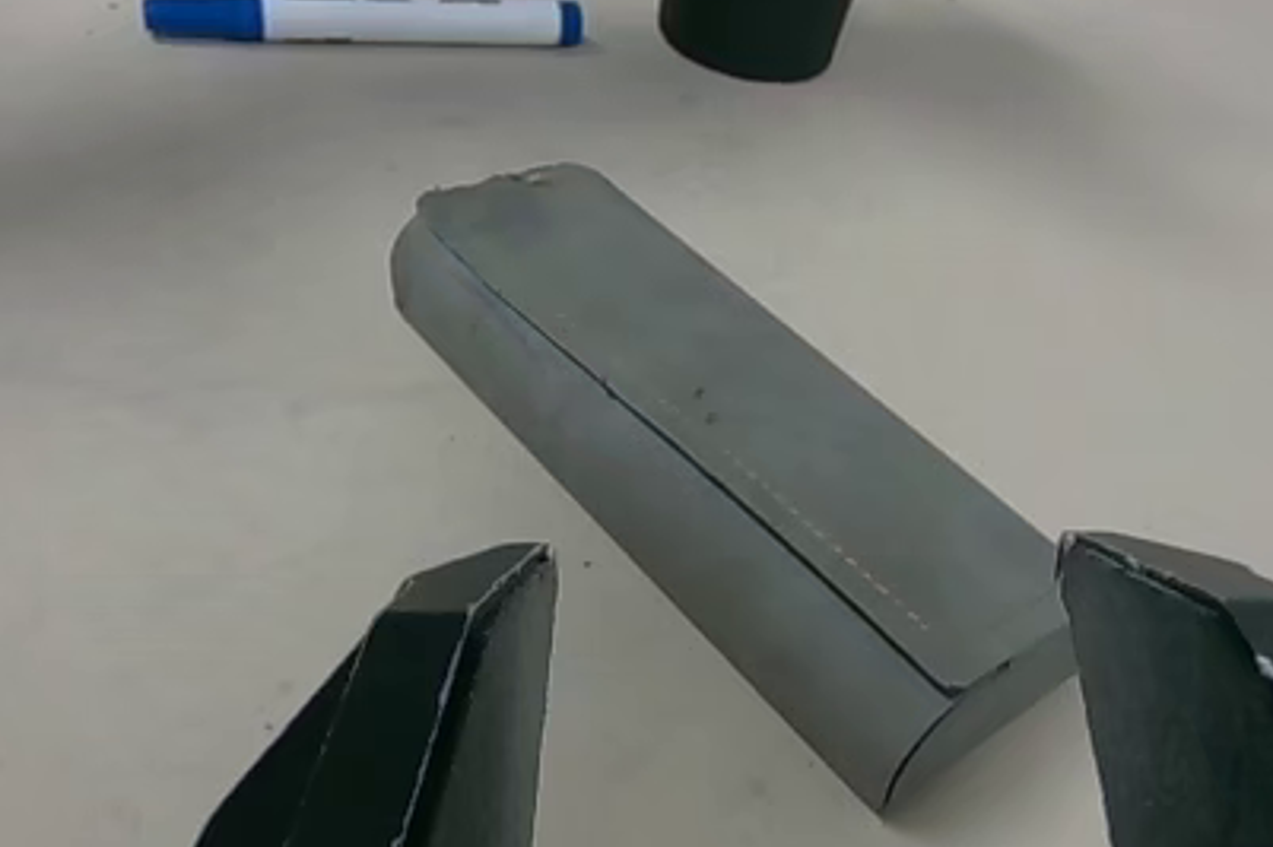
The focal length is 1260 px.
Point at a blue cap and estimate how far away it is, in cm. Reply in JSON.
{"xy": [230, 20], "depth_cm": 35.7}
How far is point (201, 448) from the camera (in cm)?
23.4
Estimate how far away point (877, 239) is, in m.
0.34
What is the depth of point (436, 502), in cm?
23.5
